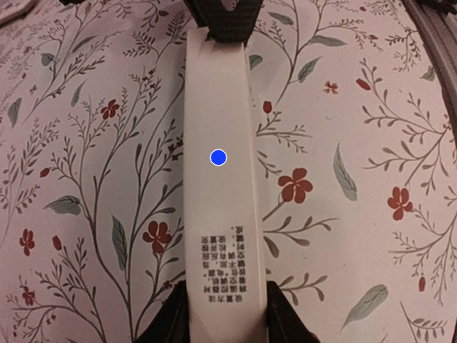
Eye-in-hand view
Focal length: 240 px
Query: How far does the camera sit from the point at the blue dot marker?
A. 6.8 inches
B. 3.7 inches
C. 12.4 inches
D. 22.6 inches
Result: B. 3.7 inches
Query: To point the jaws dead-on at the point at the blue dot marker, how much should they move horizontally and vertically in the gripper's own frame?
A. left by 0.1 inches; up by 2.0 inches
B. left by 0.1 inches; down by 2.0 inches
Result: A. left by 0.1 inches; up by 2.0 inches
